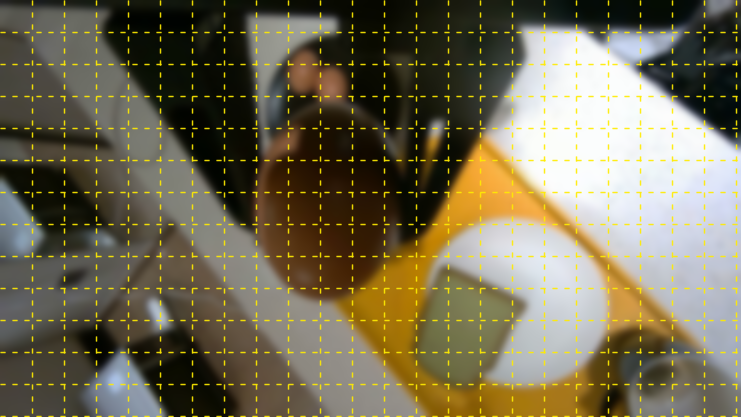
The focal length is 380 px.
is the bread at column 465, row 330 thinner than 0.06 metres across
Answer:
No.
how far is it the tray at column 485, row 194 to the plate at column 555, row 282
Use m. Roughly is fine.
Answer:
About 0.13 metres.
